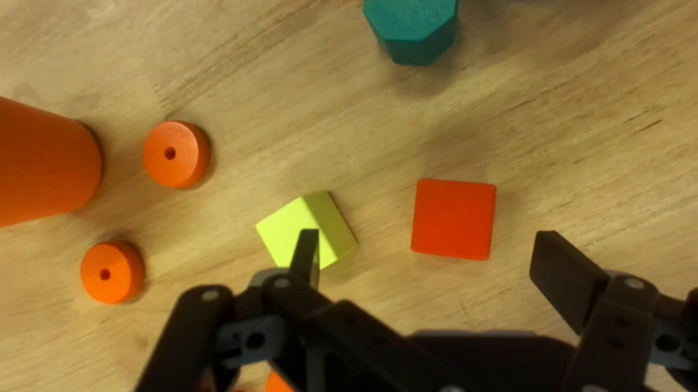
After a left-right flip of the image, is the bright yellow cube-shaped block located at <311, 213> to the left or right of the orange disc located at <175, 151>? left
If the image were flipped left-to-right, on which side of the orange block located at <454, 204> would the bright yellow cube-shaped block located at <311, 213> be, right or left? right
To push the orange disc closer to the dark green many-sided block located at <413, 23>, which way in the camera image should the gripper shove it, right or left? right
